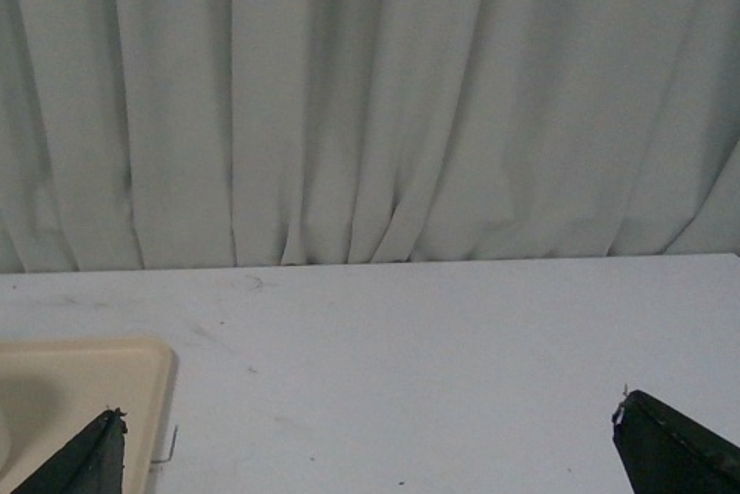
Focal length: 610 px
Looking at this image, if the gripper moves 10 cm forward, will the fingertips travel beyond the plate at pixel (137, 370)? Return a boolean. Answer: false
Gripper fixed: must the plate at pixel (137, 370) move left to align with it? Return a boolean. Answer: false
